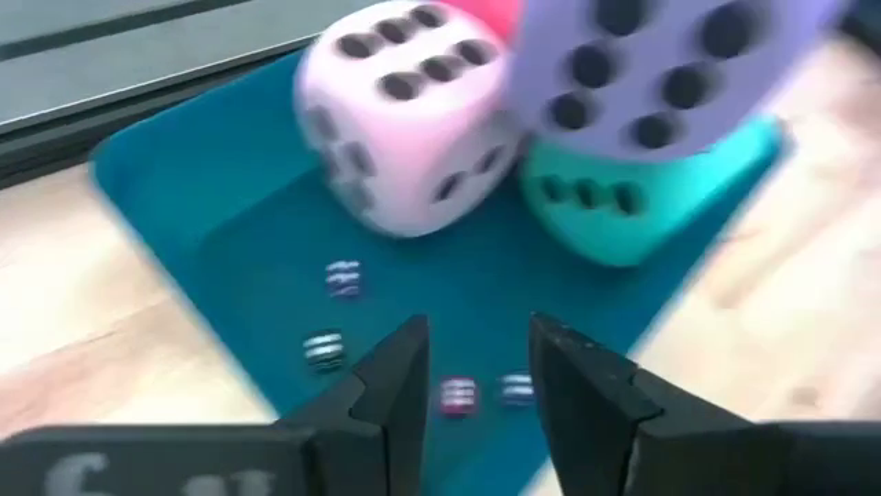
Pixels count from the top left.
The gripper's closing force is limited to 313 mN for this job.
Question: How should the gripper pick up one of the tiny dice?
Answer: Gently, by two opposite sides

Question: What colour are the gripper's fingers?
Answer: Black

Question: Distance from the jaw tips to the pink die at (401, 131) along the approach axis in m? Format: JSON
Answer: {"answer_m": 0.077}

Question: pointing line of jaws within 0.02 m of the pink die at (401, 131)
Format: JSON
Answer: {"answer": false}

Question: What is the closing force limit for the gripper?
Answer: 313 mN

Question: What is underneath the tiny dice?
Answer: They are on a flat teal surface that looks like a tray or mat, with pale wood around it.

